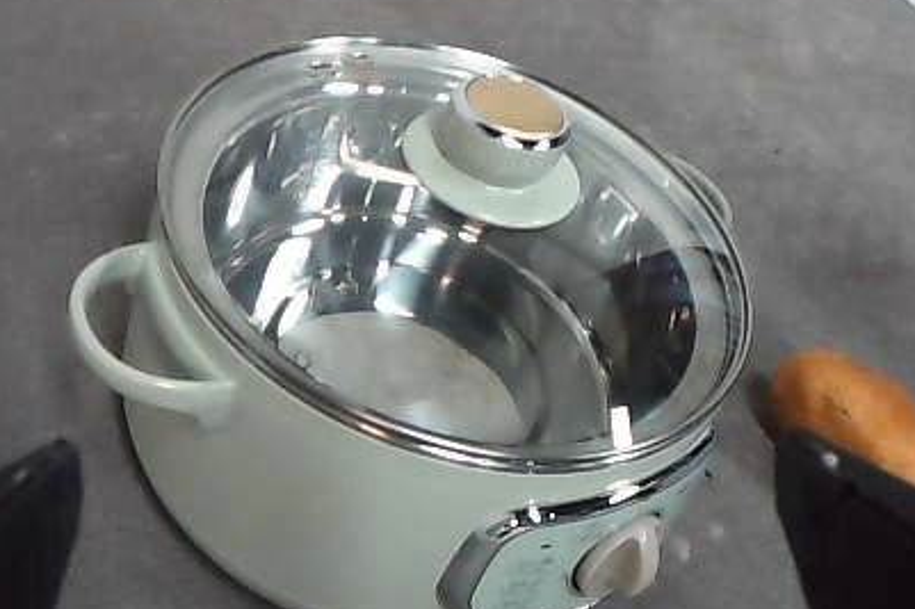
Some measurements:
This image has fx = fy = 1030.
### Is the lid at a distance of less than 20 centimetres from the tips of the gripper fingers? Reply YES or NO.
NO

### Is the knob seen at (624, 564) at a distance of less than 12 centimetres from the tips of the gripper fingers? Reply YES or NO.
NO

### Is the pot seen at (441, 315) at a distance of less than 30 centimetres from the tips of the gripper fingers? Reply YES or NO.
NO

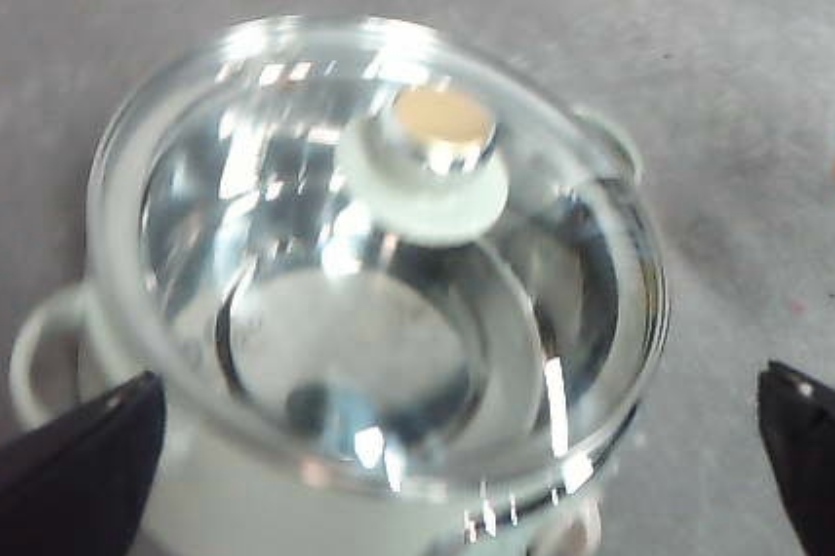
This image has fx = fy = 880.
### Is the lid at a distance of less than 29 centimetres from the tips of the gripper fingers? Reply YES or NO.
NO

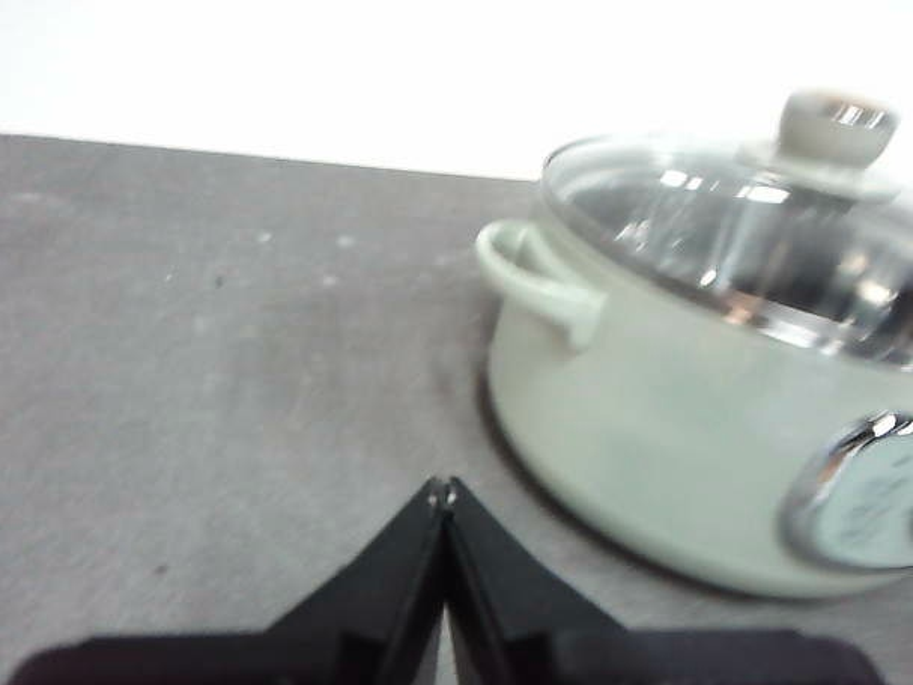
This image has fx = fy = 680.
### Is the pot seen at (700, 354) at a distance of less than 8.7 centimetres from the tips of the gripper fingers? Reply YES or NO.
NO

